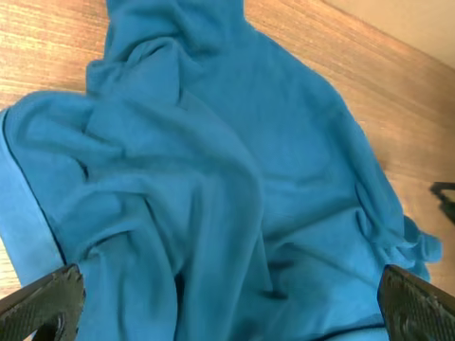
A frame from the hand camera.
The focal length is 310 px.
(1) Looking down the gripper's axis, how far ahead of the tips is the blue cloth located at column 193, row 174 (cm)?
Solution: 19.2 cm
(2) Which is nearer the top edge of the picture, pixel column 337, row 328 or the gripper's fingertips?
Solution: the gripper's fingertips
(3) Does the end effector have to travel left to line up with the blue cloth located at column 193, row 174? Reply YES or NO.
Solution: YES
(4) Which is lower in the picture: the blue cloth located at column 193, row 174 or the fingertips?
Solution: the fingertips
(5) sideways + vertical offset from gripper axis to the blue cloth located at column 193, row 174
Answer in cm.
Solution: left: 3.7 cm, down: 6.0 cm
